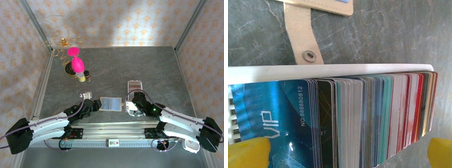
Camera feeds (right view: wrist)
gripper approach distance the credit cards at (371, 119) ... 3.5 cm.
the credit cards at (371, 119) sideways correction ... Right 1.8 cm.
